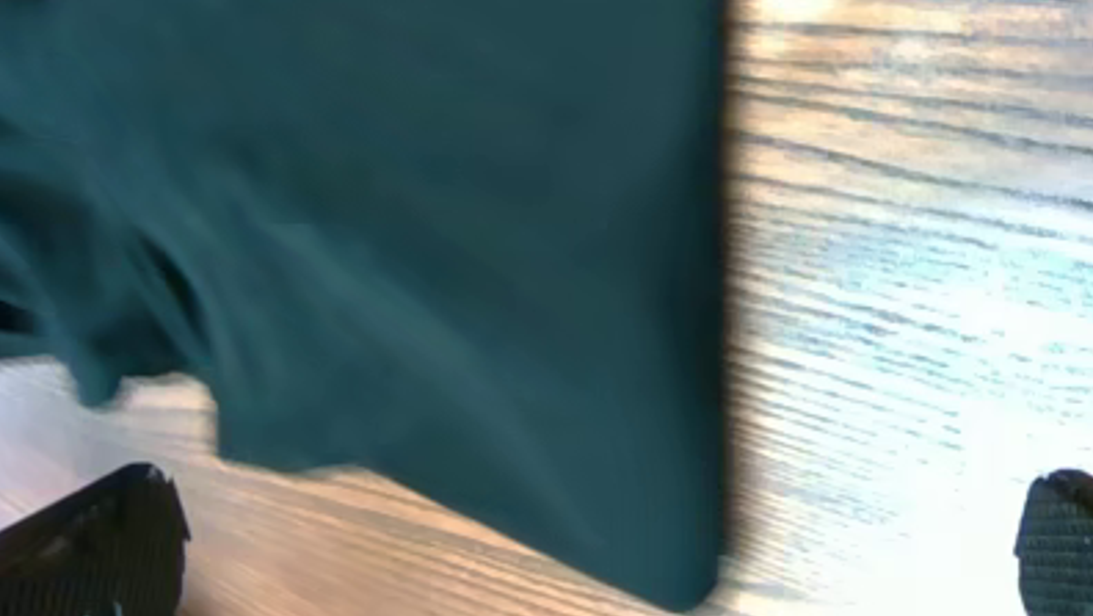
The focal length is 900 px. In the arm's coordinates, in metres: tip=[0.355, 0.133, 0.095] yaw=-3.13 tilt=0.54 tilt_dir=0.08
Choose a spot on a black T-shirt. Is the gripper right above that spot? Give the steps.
Black T-shirt: pixel (280, 103)
Where the gripper would land: (879, 161)
Offset right in the picture ≈ -0.162 m
Offset up in the picture ≈ -0.017 m (measured in the arm's xy plane; from this camera angle, the point appears above the landing spot)
Picture right, in the arm's axes = (cos(yaw), sin(yaw)) = (cos(-3.13), sin(-3.13)) = (-1.000, -0.012)
Picture up, in the arm's axes = (-sin(yaw), cos(yaw)) = (0.012, -1.000)
Move = offset right * picture right + offset up * picture up = -0.162 * (-1.000, -0.012) + (-0.017) * (0.012, -1.000) = (0.162, 0.019) m
New position = tip + move = (0.355, 0.133) + (0.162, 0.019) = (0.517, 0.152) m
Length of the move = sqrt(0.162^2 + 0.019^2) = 0.163 m
Lined up (within 0.02 m)? 0.163 >= 0.02, so no
